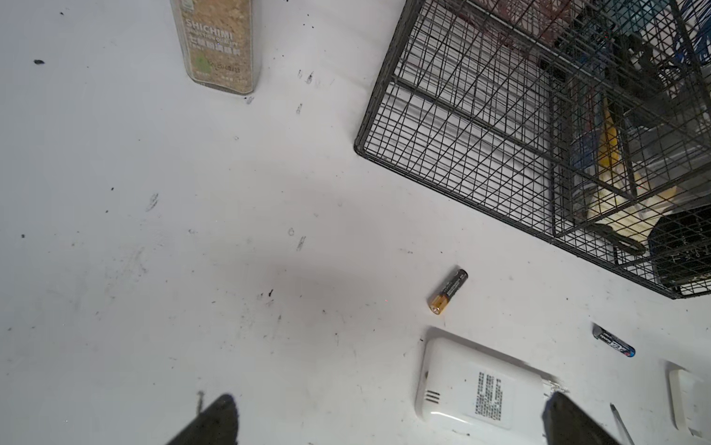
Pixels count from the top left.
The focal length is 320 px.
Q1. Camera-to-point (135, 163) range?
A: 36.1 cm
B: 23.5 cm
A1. B

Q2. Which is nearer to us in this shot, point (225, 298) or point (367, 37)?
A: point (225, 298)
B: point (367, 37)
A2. A

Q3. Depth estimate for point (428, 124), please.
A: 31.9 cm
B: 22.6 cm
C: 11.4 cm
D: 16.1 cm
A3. A

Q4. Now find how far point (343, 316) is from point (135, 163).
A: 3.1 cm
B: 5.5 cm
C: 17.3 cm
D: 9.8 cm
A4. C

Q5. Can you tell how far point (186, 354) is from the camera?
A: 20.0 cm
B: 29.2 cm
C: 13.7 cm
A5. A

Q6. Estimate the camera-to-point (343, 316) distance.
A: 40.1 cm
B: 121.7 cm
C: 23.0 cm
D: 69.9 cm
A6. C

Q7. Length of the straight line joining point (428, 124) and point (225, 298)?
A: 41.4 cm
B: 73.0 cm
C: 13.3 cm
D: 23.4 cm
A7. D

